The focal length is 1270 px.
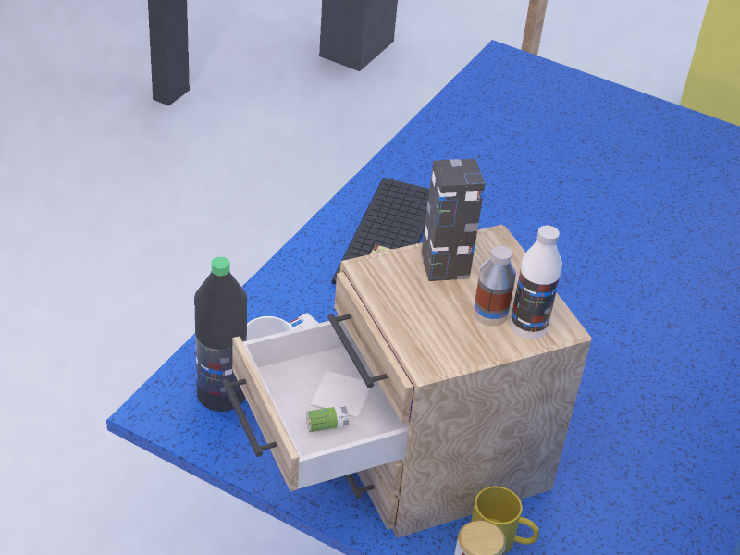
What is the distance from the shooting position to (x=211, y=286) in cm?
207.4

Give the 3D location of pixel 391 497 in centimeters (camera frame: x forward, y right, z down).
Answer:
(201.3, 3.5, 34.9)

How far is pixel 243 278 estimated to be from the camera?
373.9 cm

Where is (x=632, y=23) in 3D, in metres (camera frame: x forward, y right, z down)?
(5.028, 1.041, -1.008)

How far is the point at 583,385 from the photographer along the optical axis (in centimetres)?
234.8

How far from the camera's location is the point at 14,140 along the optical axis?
4166 mm

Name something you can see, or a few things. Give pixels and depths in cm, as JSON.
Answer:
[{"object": "mug", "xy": [505, 511], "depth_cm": 207.4}, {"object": "tile", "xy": [341, 393], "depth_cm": 203.0}]

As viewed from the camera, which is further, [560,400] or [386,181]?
[386,181]

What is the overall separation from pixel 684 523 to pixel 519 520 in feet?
1.018

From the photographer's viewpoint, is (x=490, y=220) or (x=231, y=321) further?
(x=490, y=220)

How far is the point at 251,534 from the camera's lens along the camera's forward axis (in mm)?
3057

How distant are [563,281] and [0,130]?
2353 millimetres

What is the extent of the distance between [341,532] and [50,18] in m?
3.232

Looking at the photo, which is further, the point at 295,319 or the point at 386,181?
the point at 386,181

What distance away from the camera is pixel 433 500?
203.1 centimetres

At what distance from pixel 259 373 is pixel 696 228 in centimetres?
118.2

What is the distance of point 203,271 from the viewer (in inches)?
147.68

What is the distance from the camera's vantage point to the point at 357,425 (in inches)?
78.27
